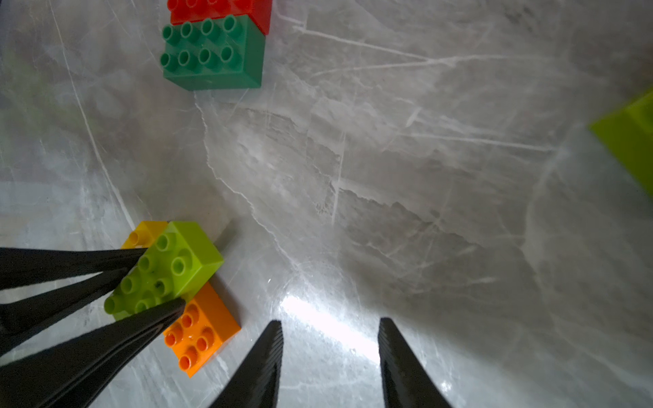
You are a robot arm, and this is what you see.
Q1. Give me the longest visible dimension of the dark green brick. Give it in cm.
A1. 7

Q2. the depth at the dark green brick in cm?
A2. 14

